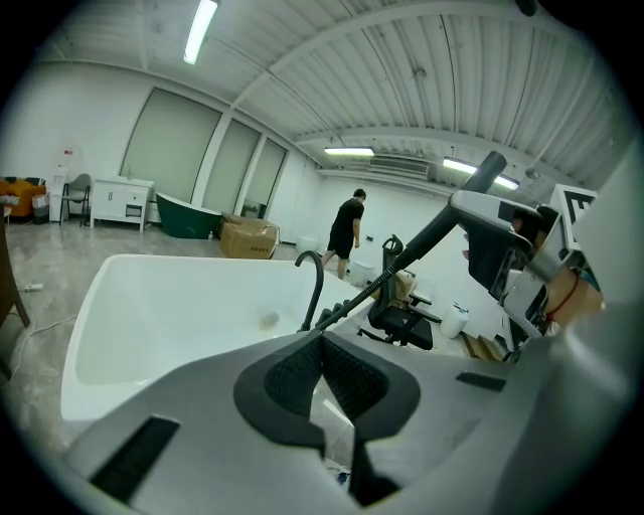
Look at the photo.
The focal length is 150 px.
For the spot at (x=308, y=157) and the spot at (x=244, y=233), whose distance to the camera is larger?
The spot at (x=308, y=157)

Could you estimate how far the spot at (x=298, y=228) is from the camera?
16.2 ft

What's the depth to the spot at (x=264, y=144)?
10.1 ft

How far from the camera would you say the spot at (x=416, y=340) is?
3.3 ft

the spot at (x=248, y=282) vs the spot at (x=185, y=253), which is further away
The spot at (x=185, y=253)

